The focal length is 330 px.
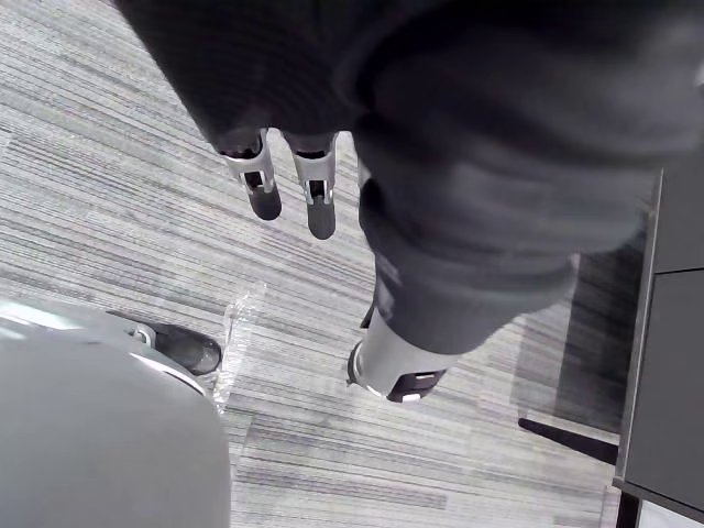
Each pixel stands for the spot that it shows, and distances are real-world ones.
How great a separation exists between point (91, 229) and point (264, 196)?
0.501 m

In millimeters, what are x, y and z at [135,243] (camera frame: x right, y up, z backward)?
(-358, 49, -526)

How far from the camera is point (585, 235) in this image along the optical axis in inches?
2.63

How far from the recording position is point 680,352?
544mm

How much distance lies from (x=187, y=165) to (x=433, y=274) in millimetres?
599

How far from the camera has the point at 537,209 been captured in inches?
2.38

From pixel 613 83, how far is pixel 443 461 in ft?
2.662

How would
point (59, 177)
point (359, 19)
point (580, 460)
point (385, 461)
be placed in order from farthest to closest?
1. point (580, 460)
2. point (385, 461)
3. point (59, 177)
4. point (359, 19)

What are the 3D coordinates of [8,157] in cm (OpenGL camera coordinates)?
(-51.4, 17.0, -47.3)

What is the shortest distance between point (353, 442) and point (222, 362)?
0.296 m

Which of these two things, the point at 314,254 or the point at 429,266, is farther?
the point at 314,254

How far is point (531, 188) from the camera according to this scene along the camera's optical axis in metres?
0.057

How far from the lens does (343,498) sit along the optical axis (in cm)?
63.8

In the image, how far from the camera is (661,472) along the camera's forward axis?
0.515 m

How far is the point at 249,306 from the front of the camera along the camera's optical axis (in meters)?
0.583

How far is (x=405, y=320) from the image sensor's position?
0.309ft

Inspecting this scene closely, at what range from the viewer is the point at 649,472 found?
52.9 cm

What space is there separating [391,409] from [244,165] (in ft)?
2.101

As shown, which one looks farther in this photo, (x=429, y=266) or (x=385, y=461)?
(x=385, y=461)

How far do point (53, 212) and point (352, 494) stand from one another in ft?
2.292

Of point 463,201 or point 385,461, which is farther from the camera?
point 385,461

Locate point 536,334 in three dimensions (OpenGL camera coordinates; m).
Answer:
(0.430, -0.149, -0.815)

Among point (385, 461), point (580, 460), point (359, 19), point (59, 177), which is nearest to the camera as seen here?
point (359, 19)
